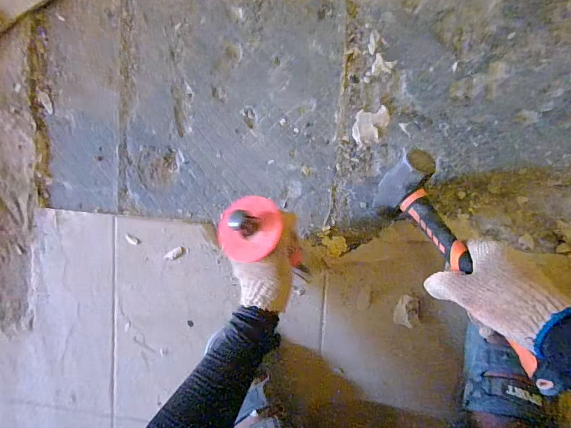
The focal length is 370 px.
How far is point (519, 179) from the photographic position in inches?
18.80

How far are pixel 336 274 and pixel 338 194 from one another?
4.53 inches

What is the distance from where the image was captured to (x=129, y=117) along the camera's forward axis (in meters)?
0.573

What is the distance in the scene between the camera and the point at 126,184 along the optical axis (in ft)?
1.919

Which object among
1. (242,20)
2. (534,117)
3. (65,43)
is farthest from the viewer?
(65,43)

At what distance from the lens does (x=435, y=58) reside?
1.561 ft

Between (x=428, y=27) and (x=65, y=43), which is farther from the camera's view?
(x=65, y=43)

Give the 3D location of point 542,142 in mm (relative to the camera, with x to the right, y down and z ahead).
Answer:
(335, -94, 467)

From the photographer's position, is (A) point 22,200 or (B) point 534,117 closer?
(B) point 534,117

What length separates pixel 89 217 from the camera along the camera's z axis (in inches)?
23.56

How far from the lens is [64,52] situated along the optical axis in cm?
57.6

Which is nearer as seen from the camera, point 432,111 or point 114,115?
point 432,111

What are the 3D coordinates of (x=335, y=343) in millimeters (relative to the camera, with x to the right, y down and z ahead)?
(74, 188, 532)

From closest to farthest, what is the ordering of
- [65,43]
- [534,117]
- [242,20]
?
[534,117], [242,20], [65,43]

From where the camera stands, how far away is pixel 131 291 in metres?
0.591

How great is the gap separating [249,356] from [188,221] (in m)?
0.228

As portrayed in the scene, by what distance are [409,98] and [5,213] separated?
65.5 cm

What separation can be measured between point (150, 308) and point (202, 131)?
0.290 meters

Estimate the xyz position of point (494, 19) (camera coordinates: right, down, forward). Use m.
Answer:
(0.267, -0.248, 0.458)

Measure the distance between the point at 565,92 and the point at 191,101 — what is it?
503 mm

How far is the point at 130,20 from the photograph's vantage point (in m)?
0.551

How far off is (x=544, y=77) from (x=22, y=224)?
2.612 feet

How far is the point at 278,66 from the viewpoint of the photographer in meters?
0.519
